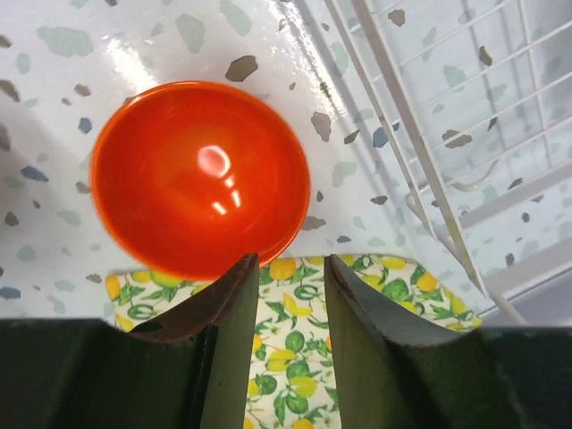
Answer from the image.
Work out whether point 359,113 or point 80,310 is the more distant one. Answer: Point 80,310 sits farther back.
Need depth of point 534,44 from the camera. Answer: Looks like 22.1cm.
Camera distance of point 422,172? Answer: 25.6cm, roughly.
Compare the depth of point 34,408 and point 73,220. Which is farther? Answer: Point 73,220 is deeper.
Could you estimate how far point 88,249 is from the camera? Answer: Estimated at 25.4cm.
